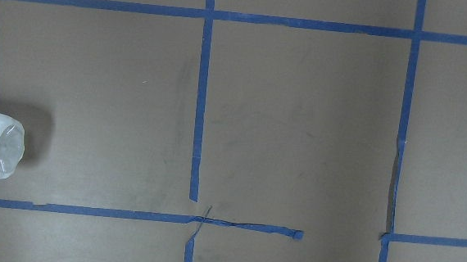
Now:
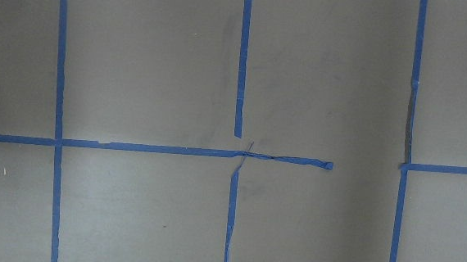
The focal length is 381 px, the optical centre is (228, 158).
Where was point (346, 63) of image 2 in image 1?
[321, 118]
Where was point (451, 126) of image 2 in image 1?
[441, 192]
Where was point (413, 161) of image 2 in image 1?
[396, 231]
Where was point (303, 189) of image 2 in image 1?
[268, 260]
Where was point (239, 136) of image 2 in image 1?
[195, 199]
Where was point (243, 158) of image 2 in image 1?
[200, 224]
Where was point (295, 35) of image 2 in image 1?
[261, 85]
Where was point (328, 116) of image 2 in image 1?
[299, 179]
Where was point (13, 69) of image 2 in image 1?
out of view
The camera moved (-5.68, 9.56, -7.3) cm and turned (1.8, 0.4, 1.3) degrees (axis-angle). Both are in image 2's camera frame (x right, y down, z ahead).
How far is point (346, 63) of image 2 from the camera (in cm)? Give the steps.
Match in image 1: (321, 118)
Lens distortion: small
Without the rotation = (321, 118) rotated by (-1.8, -0.4, -1.3) degrees = (317, 128)
Shift in y = 128 − 63 = 65 px
Pixels from centre = 128 − 158 = -30 px
Depth = (focal length × move down − pixels from centre × move ahead) ÷ shift = (381 × 9.56 − (-30) × (-7.3)) ÷ 65 = (3642.36 − 219) ÷ 65 = 3423.36 ÷ 65 = 52.7 cm
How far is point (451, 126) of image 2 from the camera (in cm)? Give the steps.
Match in image 1: (441, 192)
Lens distortion: small
Without the rotation = (441, 192) rotated by (-1.8, -0.4, -1.3) degrees = (439, 199)
Shift in y = 199 − 126 = 73 px
Pixels from centre = 199 − 158 = 41 px
Depth = (focal length × move down − pixels from centre × move ahead) ÷ shift = (381 × 9.56 − 41 × (-7.3)) ÷ 73 = (3642.36 − (-299.3)) ÷ 73 = 3941.66 ÷ 73 = 54.0 cm
